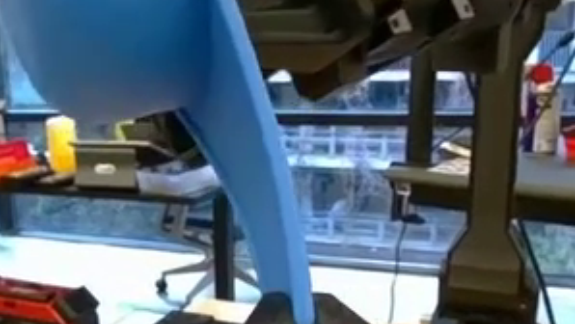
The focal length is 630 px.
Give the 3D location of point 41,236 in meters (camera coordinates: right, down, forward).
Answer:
(-1.577, 0.474, 3.857)

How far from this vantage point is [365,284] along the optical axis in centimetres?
315.0

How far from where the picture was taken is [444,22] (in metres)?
0.214

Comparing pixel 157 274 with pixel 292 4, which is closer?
pixel 292 4

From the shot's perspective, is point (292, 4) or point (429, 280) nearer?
point (292, 4)

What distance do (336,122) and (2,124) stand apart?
5.444 feet

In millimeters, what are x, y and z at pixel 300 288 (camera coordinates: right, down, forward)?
(2, 21, 101)

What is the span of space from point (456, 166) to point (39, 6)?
1.045 m

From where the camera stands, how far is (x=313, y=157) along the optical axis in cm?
342.4

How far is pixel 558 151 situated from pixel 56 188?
62.83 inches

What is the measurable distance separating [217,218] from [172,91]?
7.380ft

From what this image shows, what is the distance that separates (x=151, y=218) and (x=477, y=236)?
314.7 cm

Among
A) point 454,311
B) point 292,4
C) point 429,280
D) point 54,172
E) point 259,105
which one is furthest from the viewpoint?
point 429,280

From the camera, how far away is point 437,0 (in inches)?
8.38

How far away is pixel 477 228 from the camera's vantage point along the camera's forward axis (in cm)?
60.3

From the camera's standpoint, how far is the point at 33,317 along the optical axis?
2.073 meters

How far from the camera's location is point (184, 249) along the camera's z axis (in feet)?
11.833

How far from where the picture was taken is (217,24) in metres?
0.116

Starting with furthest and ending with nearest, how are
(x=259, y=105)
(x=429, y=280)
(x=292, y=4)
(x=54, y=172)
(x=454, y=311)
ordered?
(x=429, y=280) > (x=54, y=172) > (x=454, y=311) > (x=292, y=4) > (x=259, y=105)

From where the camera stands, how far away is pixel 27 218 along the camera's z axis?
3848 mm

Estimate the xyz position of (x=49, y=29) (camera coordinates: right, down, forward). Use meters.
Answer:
(-0.045, -0.025, 0.116)

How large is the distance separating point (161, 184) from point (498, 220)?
154.3cm
